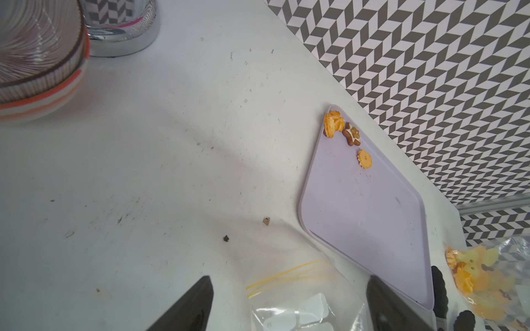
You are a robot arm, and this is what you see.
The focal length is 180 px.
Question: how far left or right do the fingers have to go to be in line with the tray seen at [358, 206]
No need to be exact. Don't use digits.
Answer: Right: one hundred fifty-seven millimetres

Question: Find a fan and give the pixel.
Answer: Can't see any fan

